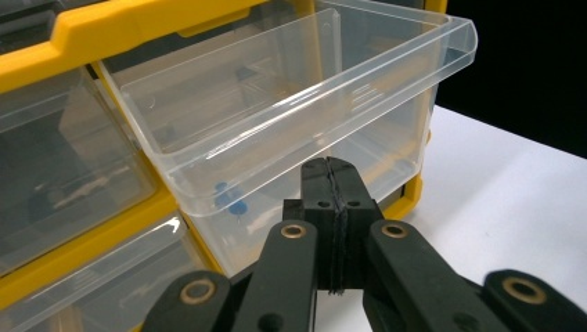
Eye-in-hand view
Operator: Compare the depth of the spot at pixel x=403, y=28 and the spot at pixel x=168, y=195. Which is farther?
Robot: The spot at pixel x=168, y=195.
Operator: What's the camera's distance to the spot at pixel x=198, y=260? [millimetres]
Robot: 225 mm.
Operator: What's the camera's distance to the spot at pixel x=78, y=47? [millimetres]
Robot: 116 mm.
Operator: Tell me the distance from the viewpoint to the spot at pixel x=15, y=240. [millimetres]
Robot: 145 mm.
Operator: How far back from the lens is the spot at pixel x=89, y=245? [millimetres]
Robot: 162 mm.
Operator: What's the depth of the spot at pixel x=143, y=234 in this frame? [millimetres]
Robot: 179 mm.
